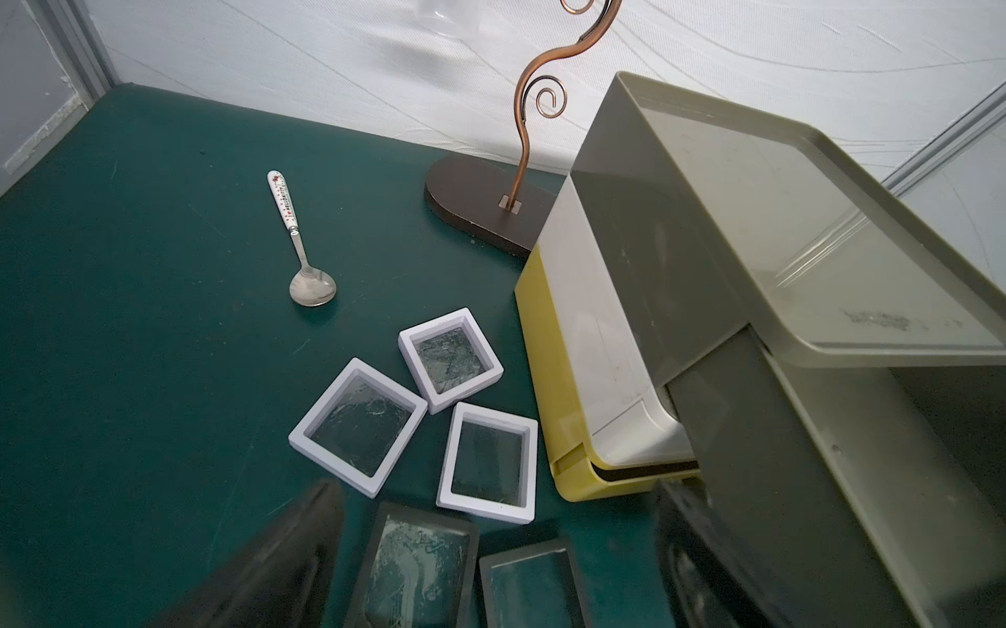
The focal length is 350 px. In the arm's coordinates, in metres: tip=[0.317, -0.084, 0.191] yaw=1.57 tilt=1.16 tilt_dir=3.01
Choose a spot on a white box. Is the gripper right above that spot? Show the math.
White box: pixel (358, 373)
Going straight down, the gripper lands at: (424, 563)
Offset right in the image ≈ -0.066 m
Offset up in the image ≈ 0.114 m
Image right, in the arm's axes = (cos(yaw), sin(yaw)) = (cos(1.57), sin(1.57)) = (0.001, 1.000)
Image up, in the arm's axes = (-sin(yaw), cos(yaw)) = (-1.000, 0.001)
Move = offset right × image right + offset up × image up = -0.066 × (0.001, 1.000) + 0.114 × (-1.000, 0.001) = (-0.114, -0.066) m
Goal = tip + move = (0.317, -0.084) + (-0.114, -0.066) = (0.203, -0.150) m
Distance to move = √((-0.114)² + (-0.066)²) = 0.132 m
Lined up (within 0.02 m)? 0.132 ≥ 0.02, so no
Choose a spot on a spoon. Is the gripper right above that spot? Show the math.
Spoon: pixel (312, 284)
Going straight down, the gripper lands at: (424, 563)
Offset right in the image ≈ -0.119 m
Offset up in the image ≈ 0.183 m
Image right, in the arm's axes = (cos(yaw), sin(yaw)) = (cos(1.57), sin(1.57)) = (0.001, 1.000)
Image up, in the arm's axes = (-sin(yaw), cos(yaw)) = (-1.000, 0.001)
Move = offset right × image right + offset up × image up = -0.119 × (0.001, 1.000) + 0.183 × (-1.000, 0.001) = (-0.183, -0.119) m
Goal = tip + move = (0.317, -0.084) + (-0.183, -0.119) = (0.134, -0.203) m
Distance to move = √((-0.183)² + (-0.119)²) = 0.218 m
Lined up (within 0.02 m)? 0.218 ≥ 0.02, so no
